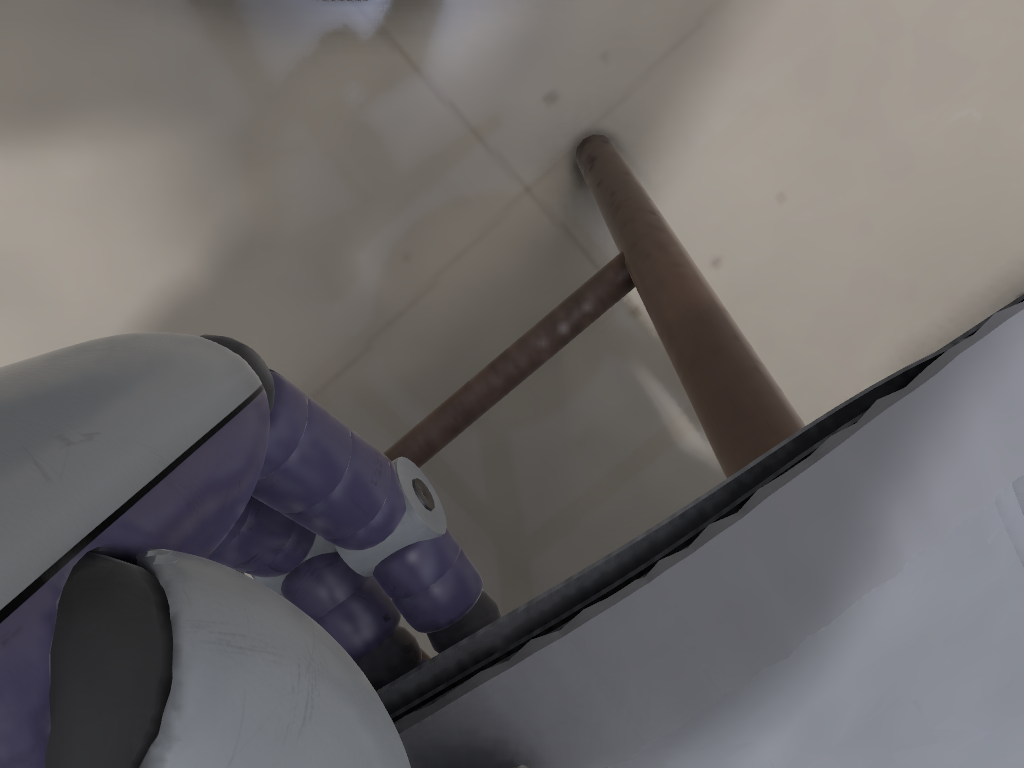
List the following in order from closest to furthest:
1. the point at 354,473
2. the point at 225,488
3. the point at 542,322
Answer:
the point at 225,488 < the point at 354,473 < the point at 542,322

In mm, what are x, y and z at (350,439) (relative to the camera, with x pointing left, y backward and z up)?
(28, -155, -10)

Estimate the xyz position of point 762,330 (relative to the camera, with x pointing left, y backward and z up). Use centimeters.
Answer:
(-18.5, -66.8, 4.0)

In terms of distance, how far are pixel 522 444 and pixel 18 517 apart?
601mm

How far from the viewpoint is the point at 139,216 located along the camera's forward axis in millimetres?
586

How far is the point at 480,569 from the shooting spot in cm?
69.8

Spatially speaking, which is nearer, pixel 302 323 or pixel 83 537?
pixel 83 537

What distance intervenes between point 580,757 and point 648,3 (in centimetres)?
52.9

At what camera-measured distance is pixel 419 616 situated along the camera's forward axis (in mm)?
174

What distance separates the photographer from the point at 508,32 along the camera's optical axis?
1.904 ft

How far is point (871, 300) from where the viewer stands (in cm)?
67.2

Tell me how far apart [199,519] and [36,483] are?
0.96 inches

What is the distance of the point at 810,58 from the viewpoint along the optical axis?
0.61 metres

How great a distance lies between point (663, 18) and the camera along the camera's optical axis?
59.0cm

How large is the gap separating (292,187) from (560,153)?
180mm

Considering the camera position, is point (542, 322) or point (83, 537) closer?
point (83, 537)

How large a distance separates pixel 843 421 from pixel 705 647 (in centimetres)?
4.8

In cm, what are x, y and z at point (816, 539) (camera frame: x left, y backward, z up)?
(-5.4, -16.1, -2.8)

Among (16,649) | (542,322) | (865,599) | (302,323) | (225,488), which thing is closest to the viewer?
(16,649)

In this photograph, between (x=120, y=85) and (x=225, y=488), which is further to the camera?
(x=120, y=85)

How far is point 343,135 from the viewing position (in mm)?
587

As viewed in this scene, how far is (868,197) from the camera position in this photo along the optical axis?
646 mm

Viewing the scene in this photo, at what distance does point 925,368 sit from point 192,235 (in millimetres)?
529
